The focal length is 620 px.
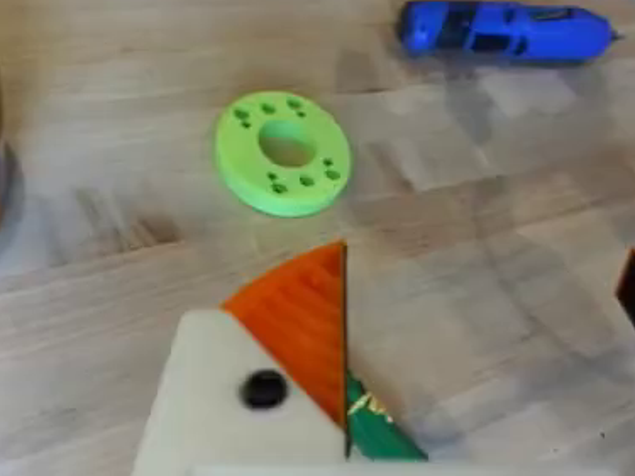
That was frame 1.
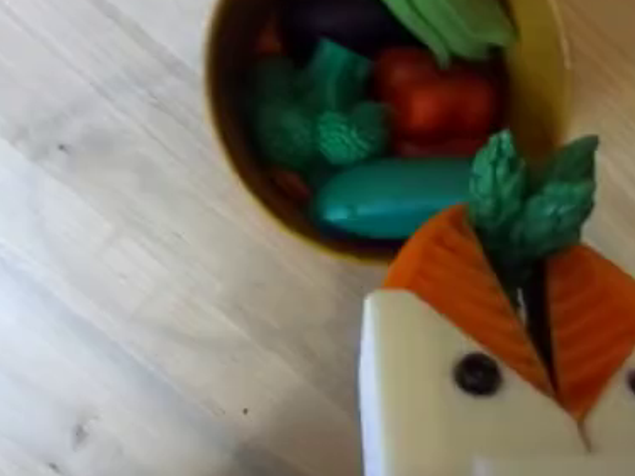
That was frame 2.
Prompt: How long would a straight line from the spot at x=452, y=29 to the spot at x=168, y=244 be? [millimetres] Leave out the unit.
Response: 192

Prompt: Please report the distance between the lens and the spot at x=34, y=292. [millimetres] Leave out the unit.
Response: 354

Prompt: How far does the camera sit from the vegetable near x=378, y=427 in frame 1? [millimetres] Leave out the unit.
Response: 334

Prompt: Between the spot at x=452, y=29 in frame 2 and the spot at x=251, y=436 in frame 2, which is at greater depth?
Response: spot at x=251, y=436 in frame 2

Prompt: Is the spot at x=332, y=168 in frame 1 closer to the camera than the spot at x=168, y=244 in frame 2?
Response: no

